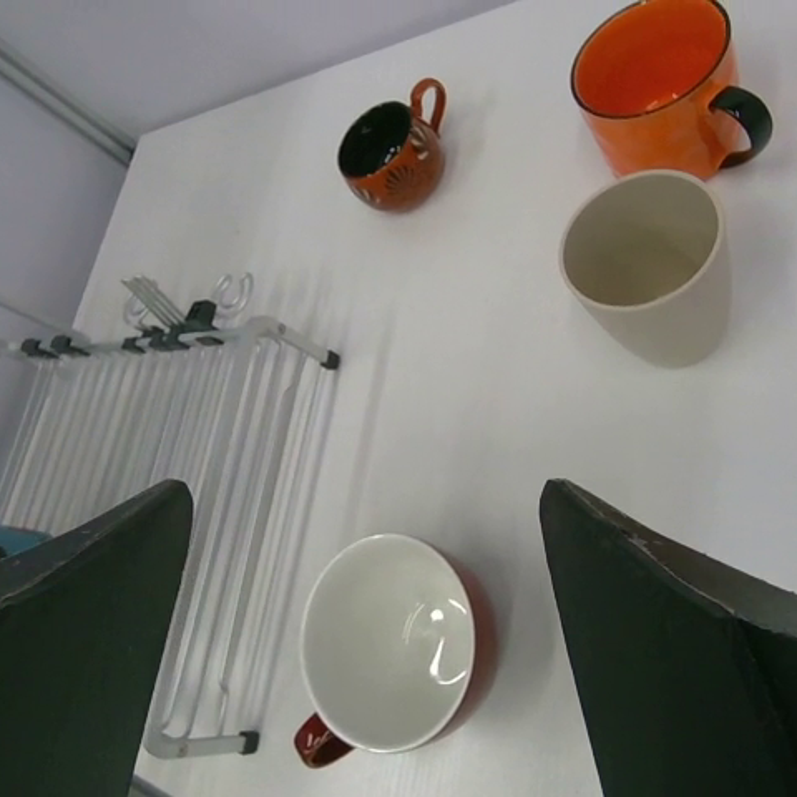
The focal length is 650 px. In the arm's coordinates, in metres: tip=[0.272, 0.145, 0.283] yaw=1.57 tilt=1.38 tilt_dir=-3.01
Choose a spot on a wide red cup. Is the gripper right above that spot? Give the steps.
Wide red cup: pixel (391, 643)
Spot straight below the gripper: (638, 629)
Offset right in the image ≈ -0.146 m
Offset up in the image ≈ 0.000 m
Image right, in the arm's axes = (cos(yaw), sin(yaw)) = (cos(1.57), sin(1.57)) = (0.001, 1.000)
Image up, in the arm's axes = (-sin(yaw), cos(yaw)) = (-1.000, 0.001)
Move = offset right * image right + offset up * image up = -0.146 * (0.001, 1.000) + 0.000 * (-1.000, 0.001) = (0.000, -0.146) m
Goal = tip + move = (0.272, 0.145) + (0.000, -0.146) = (0.272, -0.001) m
Length of the move = sqrt(0.000^2 + (-0.146)^2) = 0.146 m
Lined up (within 0.02 m)? 0.146 >= 0.02, so no
